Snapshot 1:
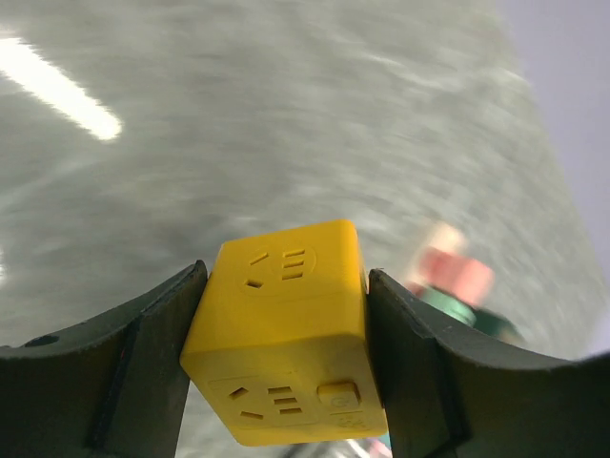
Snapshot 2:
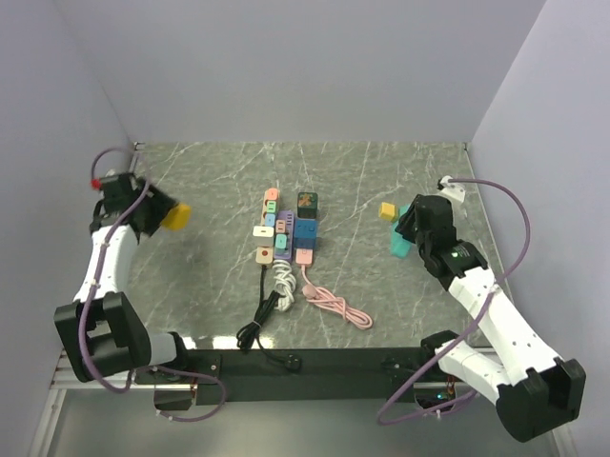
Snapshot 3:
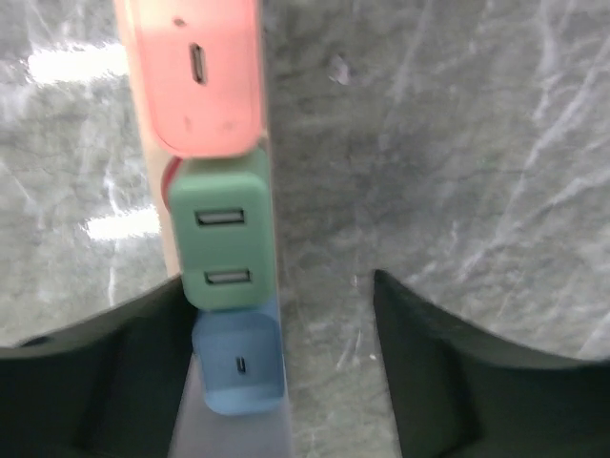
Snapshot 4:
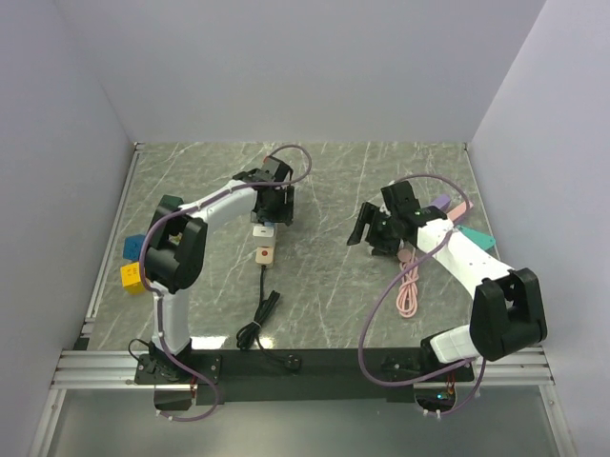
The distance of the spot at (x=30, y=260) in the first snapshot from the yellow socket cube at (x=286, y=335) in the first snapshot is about 20 centimeters.
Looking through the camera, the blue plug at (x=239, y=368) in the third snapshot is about 12 centimeters away.
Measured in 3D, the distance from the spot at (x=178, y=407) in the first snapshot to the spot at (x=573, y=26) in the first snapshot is 50 centimeters.
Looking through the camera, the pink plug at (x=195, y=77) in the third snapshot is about 8 centimeters away.
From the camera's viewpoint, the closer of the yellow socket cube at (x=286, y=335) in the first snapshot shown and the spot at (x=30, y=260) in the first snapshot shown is the yellow socket cube at (x=286, y=335) in the first snapshot shown.
